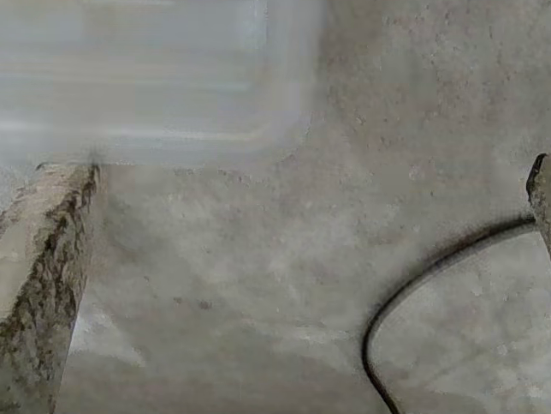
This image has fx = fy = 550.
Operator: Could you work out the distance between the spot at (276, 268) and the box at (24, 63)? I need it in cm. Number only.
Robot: 14.7
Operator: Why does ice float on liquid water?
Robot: Ice is less dense than liquid water because its molecules lock into a more open crystal structure.
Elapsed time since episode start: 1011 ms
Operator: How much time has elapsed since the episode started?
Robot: 1011 ms have elapsed since the episode started.
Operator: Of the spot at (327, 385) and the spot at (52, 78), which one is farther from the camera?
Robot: spot at (327, 385)
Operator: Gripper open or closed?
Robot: Looks open, fingers wide apart.
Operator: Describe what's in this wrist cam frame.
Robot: A translucent whitish plastic container sits at the top left over a mottled grey surface, with a curved dark cable at the right and rough-textured finger-like pieces at the left and right edges.
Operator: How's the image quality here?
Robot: It's soft and a bit blurry, with dull, muted lighting.
